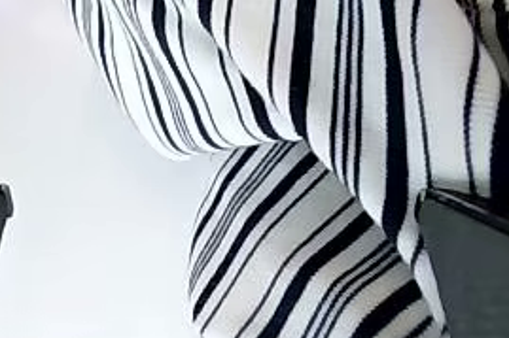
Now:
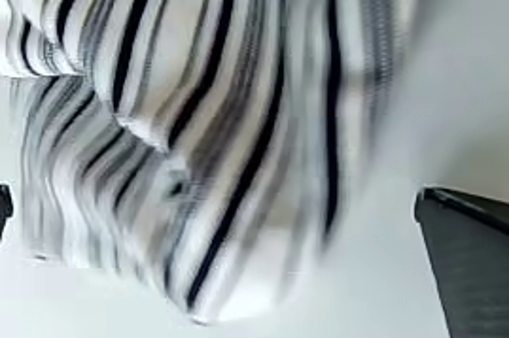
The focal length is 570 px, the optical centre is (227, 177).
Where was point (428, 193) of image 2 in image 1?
on the gripper
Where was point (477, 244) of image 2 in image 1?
on the gripper
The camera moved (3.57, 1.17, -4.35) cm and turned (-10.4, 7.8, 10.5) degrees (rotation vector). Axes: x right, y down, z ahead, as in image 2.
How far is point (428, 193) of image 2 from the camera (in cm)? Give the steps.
Same point in image 1: it moves with the camera, so can't triangulate
Estimated depth ≈ 9.1 cm
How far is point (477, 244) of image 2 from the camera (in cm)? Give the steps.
Same point in image 1: it moves with the camera, so can't triangulate
Estimated depth ≈ 7.6 cm
